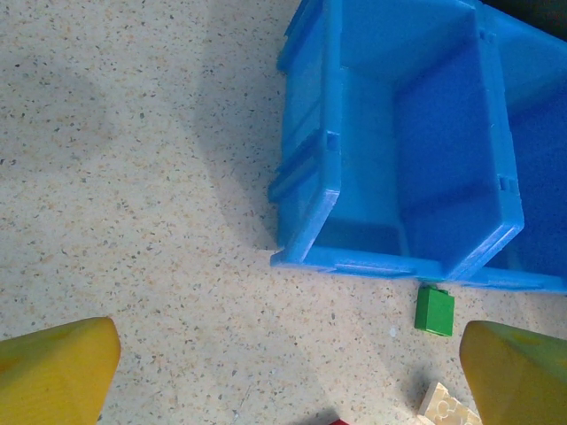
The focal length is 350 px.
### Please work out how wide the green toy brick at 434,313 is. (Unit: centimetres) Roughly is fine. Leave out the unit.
3

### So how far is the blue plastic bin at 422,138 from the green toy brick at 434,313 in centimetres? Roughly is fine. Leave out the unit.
17

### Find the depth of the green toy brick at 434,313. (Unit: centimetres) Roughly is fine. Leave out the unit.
32

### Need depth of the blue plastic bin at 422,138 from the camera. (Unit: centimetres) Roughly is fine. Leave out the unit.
33

